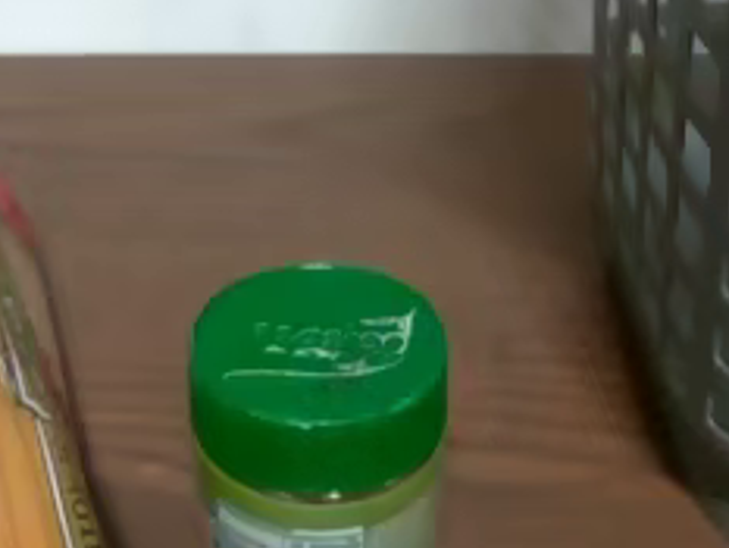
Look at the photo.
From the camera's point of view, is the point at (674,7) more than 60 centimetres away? nope
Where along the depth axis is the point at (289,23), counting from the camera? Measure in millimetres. 605 millimetres
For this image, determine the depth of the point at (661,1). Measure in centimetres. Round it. 29 centimetres
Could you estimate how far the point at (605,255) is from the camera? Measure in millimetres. 435 millimetres
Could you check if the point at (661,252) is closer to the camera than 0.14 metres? nope
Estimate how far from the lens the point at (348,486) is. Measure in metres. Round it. 0.25 metres
